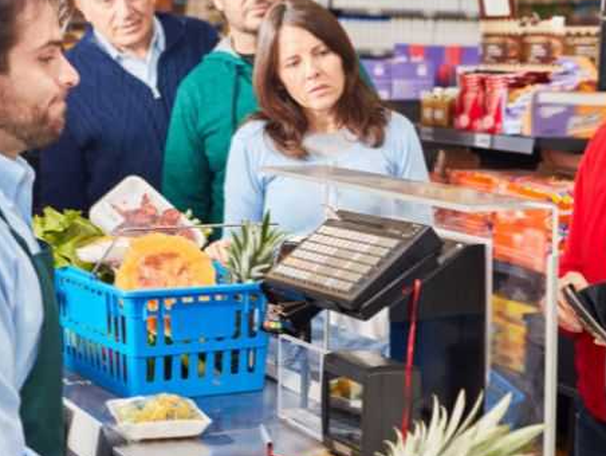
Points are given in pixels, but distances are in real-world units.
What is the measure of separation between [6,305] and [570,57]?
10.4 feet

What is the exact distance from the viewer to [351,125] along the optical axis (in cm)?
367

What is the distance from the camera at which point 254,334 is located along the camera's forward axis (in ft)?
9.70

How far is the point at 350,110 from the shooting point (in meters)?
3.67

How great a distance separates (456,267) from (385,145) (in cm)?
157

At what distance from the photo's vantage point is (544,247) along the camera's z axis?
207cm

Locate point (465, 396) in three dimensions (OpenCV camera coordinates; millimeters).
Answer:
(256, 264, 2141)

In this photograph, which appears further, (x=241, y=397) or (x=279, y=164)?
(x=279, y=164)

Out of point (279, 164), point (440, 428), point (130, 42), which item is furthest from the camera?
point (130, 42)

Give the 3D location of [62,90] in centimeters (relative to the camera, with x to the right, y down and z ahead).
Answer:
(-37, -21, 211)

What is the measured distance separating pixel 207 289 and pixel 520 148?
2.14 m

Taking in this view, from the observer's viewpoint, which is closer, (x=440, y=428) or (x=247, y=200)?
(x=440, y=428)

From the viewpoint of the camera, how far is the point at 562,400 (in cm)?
474

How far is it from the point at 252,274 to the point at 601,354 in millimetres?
788

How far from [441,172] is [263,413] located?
2.55 metres

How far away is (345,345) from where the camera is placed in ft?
8.13

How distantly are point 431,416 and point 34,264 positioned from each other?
65 centimetres

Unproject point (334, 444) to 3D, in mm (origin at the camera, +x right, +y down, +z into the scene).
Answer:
(54, 372, 2349)

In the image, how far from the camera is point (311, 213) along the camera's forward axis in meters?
3.45

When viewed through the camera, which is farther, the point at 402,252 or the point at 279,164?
the point at 279,164

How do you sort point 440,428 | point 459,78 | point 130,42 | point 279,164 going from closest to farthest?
point 440,428 → point 279,164 → point 130,42 → point 459,78

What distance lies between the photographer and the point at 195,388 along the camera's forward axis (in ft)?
9.56

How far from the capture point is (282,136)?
3.64 m
